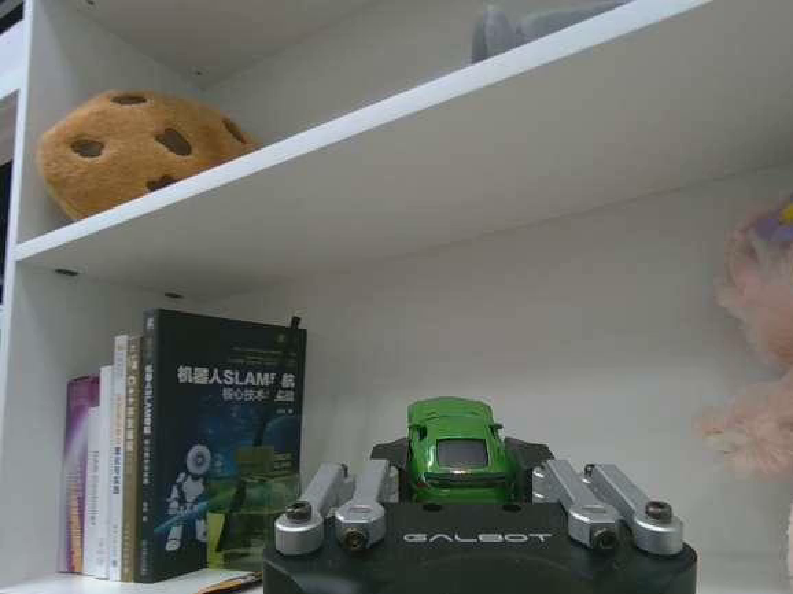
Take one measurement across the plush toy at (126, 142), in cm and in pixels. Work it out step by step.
Real size: about 21.1 cm
Edges: (42, 176), (210, 109)
Apparent size = sqrt((210 - 42)^2 + (176 - 109)^2) = 181 px
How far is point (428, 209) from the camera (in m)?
0.502
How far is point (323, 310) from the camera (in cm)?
66.9
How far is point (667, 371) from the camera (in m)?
0.481
